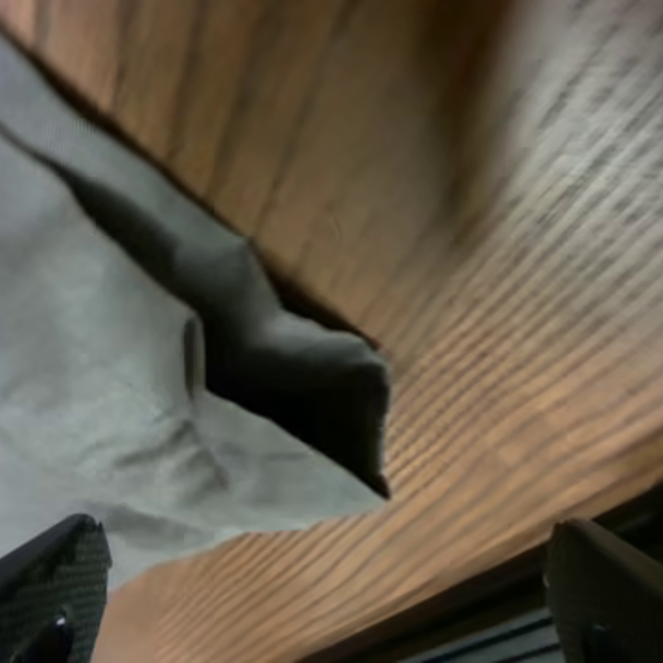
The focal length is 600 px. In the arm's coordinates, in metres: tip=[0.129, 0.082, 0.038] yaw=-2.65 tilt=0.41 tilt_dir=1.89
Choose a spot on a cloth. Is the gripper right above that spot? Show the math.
Cloth: at (30, 360)
Where the gripper would land: (343, 338)
Offset right in the picture ≈ -0.059 m
Offset up in the picture ≈ 0.007 m, after correcting for the viewing angle (in raw pixels, the point is below the landing spot)
Picture right, in the arm's axes = (cos(yaw), sin(yaw)) = (cos(-2.65), sin(-2.65)) = (-0.882, -0.472)
Picture up, in the arm's axes = (-sin(yaw), cos(yaw)) = (0.472, -0.882)
Move = offset right * picture right + offset up * picture up = -0.059 * (-0.882, -0.472) + 0.007 * (0.472, -0.882) = (0.055, 0.022) m
Target = tip + move = (0.129, 0.082) + (0.055, 0.022) = (0.184, 0.104) m
Length of the move = sqrt(0.055^2 + 0.022^2) = 0.059 m
Lined up (within 0.02 m)? 0.059 >= 0.02, so no
